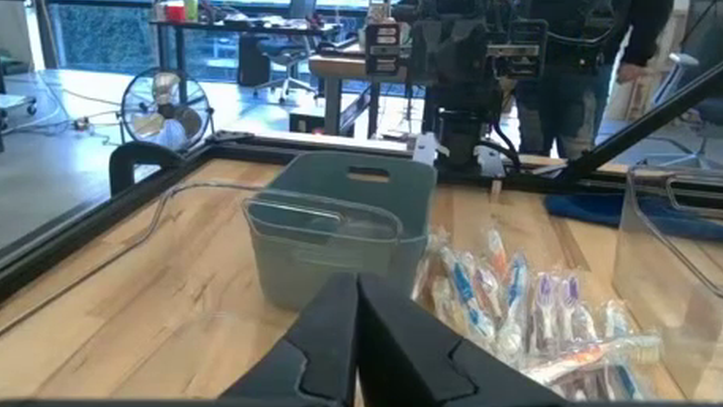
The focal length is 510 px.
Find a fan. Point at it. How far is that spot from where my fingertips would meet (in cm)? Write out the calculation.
Where the fingertips would meet: pixel (362, 297), depth ≈ 11.0 cm
Fan: pixel (165, 113), depth ≈ 350.1 cm
Forward = object depth - fingertip depth = 350.1 - 11.0 = 339.1 cm
Right of the fingertips ≈ -103.4 cm
Down from the fingertips ≈ -66.4 cm
Total distance = √(forward² + right² + down²) = √(339.1² + (-103.4)² + (-66.4)²) = 360.7 cm
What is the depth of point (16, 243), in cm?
234.6
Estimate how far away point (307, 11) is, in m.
4.359
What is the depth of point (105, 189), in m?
3.007
